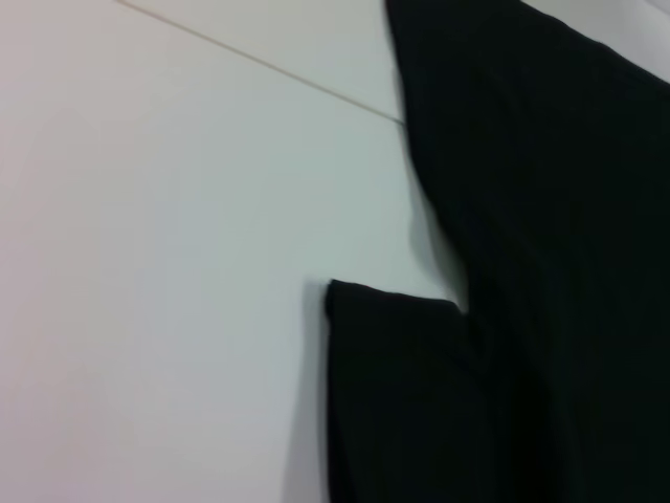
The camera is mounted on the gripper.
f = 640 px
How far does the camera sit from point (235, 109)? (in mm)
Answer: ~315 mm
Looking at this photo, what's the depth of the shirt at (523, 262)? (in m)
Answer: ~0.333 m
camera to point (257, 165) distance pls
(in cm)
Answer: ~29.9 cm
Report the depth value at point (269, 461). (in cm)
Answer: ~21.2 cm
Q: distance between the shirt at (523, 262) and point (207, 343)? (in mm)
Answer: ~181 mm
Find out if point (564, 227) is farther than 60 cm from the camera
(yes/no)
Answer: no
